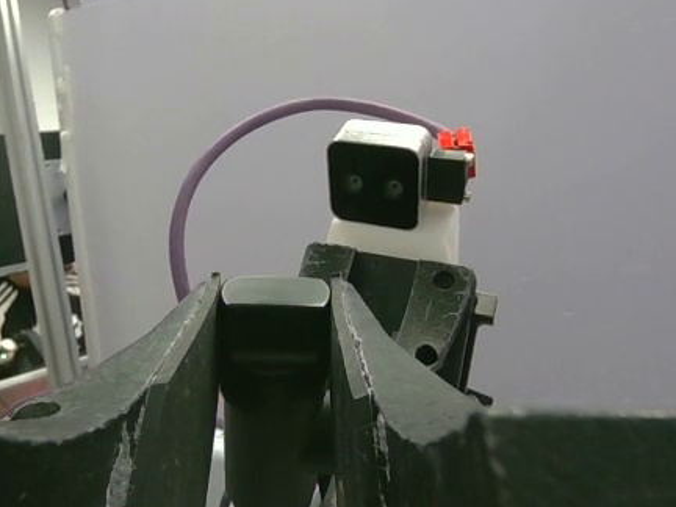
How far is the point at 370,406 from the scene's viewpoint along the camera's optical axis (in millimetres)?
77

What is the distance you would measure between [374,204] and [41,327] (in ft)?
2.11

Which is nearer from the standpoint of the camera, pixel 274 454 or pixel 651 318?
pixel 274 454

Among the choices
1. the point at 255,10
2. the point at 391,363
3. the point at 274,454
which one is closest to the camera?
the point at 391,363

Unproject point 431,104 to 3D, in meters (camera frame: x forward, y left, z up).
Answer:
(0.667, -0.100, 0.163)

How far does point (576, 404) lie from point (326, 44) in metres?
0.47

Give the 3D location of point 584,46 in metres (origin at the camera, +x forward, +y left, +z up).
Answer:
(0.614, -0.245, 0.207)

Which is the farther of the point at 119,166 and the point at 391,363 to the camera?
the point at 119,166

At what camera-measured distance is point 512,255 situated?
2.140ft

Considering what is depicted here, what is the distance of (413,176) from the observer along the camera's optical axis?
261 mm

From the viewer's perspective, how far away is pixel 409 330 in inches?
8.98

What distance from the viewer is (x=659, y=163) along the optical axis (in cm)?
60.4

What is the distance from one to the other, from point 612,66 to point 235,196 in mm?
436

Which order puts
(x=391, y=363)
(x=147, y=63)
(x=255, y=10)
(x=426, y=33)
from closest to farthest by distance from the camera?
1. (x=391, y=363)
2. (x=426, y=33)
3. (x=255, y=10)
4. (x=147, y=63)

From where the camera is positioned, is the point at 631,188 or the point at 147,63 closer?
the point at 631,188

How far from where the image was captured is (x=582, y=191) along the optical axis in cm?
62.7

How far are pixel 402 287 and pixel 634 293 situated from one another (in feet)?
1.49

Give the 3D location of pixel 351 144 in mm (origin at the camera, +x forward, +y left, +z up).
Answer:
(262, -5, 47)

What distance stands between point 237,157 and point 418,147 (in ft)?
1.70

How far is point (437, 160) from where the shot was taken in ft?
0.86

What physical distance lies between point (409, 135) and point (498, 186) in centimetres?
41.0

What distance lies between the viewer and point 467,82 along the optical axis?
653 millimetres

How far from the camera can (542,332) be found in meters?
0.65
